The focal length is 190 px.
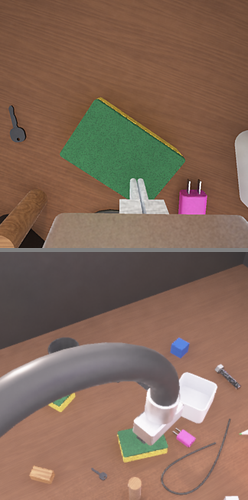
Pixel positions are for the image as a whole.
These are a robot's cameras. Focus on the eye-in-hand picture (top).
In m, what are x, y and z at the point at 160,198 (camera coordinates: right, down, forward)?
(0.048, 0.096, 0.243)

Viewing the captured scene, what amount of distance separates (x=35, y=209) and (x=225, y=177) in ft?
0.763

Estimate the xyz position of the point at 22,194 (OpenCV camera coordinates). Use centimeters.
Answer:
(-13.6, 9.5, 24.1)

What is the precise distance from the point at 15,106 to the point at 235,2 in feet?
0.878

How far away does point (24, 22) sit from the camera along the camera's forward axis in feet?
0.649

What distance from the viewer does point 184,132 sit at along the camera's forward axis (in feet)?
0.736

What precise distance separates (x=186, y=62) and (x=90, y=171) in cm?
15.9

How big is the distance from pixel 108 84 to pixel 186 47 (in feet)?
0.308

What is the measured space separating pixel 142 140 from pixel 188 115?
69mm

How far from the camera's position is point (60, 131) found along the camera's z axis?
22.3 cm

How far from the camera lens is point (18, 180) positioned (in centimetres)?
23.7

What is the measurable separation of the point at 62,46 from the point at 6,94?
8.8 centimetres

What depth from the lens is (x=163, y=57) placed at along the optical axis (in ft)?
0.678

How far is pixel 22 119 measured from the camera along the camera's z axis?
0.722ft

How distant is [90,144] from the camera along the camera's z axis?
0.193m

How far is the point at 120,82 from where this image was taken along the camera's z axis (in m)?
0.212

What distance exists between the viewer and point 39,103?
0.709ft

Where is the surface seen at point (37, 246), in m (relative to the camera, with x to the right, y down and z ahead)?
(-0.116, 0.164, 0.242)
